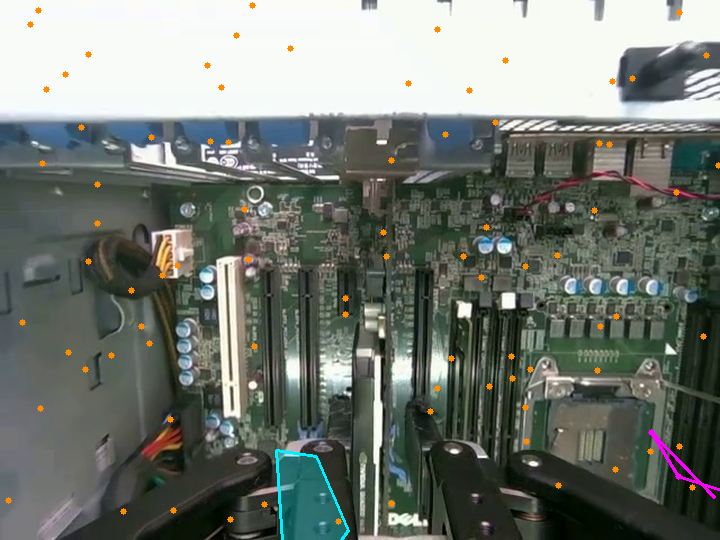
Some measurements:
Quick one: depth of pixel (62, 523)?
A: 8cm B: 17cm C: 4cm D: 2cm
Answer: B
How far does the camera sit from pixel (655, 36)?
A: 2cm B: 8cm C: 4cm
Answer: B
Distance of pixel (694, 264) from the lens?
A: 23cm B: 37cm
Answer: A
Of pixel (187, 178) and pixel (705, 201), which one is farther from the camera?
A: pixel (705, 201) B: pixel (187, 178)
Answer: A
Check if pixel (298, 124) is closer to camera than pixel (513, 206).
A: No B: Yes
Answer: B
